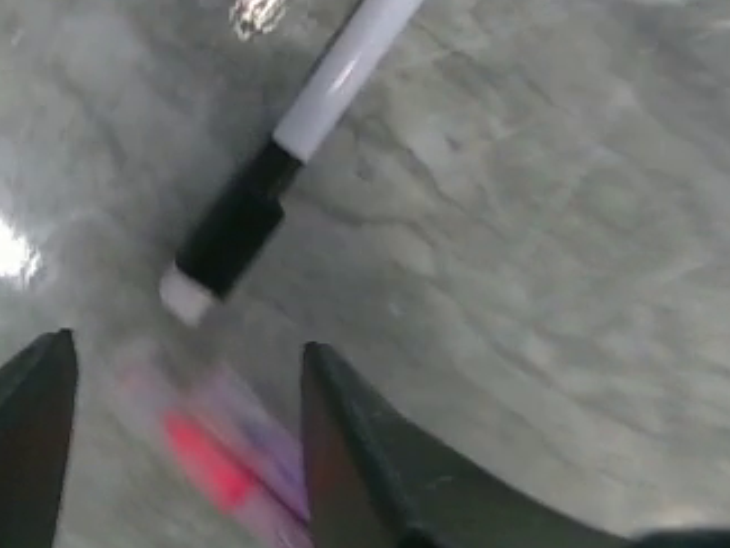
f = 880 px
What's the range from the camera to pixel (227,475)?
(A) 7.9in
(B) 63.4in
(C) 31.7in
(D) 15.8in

(A) 7.9in

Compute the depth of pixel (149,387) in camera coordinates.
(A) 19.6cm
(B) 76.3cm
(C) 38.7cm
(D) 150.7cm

(A) 19.6cm

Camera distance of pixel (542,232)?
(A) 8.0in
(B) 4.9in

(A) 8.0in

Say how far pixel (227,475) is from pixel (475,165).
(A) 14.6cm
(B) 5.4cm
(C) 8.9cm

(C) 8.9cm

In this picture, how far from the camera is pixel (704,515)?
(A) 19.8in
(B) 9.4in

(B) 9.4in

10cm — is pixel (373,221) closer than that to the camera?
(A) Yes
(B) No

(B) No

